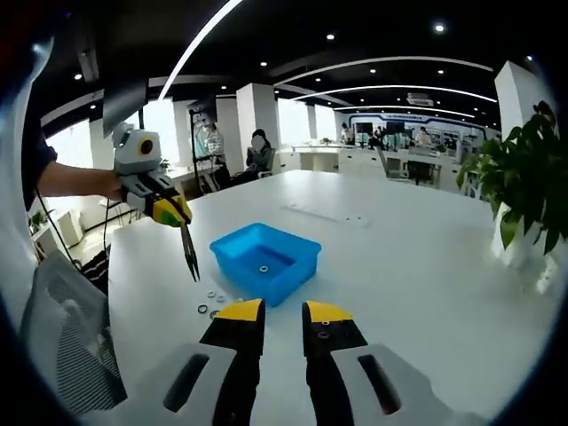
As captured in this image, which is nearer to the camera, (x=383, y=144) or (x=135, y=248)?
(x=135, y=248)

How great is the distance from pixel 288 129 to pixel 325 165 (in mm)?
2158

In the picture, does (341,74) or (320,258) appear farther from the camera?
(341,74)

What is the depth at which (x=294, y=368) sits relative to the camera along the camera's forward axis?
154mm

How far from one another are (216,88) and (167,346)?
4.90m

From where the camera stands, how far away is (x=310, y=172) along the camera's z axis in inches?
47.32

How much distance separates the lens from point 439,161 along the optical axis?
1.81 m

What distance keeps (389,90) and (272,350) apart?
19.932 ft

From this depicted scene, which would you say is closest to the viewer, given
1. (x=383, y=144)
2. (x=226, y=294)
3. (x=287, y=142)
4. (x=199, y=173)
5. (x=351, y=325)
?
(x=351, y=325)

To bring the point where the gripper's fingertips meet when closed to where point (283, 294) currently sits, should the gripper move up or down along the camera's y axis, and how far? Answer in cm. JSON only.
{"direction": "down", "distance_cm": 4.7}

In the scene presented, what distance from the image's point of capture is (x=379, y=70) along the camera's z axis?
9.439 feet

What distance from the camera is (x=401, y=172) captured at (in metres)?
2.61

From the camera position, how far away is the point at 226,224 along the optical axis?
21.08 inches

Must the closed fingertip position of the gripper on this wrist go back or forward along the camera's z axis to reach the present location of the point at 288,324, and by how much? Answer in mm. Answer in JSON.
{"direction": "forward", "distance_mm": 90}

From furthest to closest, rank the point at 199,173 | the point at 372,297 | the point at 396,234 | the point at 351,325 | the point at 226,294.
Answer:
the point at 199,173 → the point at 396,234 → the point at 226,294 → the point at 372,297 → the point at 351,325

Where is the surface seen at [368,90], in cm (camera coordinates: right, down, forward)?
(244.0, -369.8, 412.6)

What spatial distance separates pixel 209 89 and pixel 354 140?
4037 millimetres

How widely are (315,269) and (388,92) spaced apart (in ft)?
19.90

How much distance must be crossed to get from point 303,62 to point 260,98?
1.35m

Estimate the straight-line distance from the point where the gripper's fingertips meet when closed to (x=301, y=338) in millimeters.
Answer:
110

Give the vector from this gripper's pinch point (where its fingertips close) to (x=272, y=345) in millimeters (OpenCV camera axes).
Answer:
(-19, 91, 60)

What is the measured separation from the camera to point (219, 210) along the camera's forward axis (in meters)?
0.65

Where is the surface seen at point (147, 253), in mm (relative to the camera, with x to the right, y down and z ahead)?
(-362, 96, 393)

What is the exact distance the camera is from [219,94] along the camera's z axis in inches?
150.17

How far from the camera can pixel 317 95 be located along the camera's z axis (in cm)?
474.9

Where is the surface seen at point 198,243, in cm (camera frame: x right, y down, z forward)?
(-21.8, 6.7, 43.5)
